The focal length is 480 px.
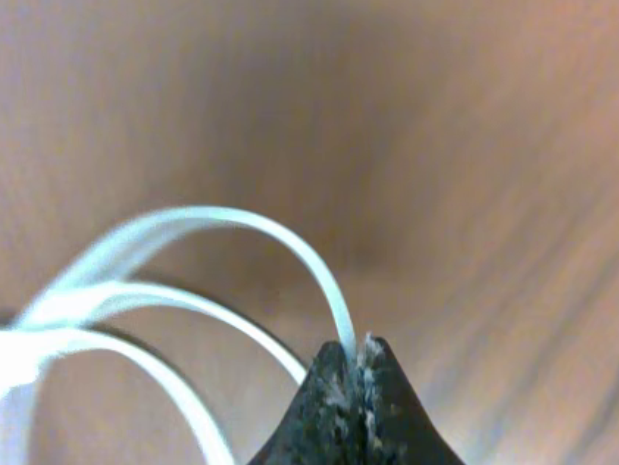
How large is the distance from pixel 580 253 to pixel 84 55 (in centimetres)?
17.8

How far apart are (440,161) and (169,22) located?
10.4cm

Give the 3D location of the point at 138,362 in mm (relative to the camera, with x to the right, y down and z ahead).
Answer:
(-53, 41, 156)

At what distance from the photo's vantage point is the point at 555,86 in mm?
152

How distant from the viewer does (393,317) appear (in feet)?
0.492

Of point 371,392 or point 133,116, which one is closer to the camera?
point 371,392

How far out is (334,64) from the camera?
15.9 centimetres

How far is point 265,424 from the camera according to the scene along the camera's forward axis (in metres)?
0.151

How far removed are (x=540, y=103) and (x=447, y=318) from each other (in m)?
0.077

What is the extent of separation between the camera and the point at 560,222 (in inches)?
5.82

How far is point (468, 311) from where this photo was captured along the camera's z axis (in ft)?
0.486

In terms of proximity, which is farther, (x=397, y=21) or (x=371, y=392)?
(x=397, y=21)

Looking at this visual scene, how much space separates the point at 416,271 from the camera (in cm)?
15.1

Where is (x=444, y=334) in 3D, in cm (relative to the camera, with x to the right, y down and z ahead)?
(4.3, 3.2, 14.8)

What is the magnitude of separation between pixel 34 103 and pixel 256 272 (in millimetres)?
96

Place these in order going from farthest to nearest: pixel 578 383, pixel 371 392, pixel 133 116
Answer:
pixel 133 116 → pixel 578 383 → pixel 371 392

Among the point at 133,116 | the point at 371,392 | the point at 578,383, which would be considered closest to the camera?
the point at 371,392

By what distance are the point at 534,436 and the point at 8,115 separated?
0.201 metres

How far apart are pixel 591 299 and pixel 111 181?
0.527 feet

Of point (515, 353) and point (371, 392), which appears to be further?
point (515, 353)

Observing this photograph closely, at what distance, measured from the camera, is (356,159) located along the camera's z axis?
156 millimetres

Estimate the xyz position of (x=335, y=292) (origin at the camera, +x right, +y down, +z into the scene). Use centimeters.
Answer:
(0.9, 1.9, 15.2)

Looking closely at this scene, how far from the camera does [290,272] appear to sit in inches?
6.07
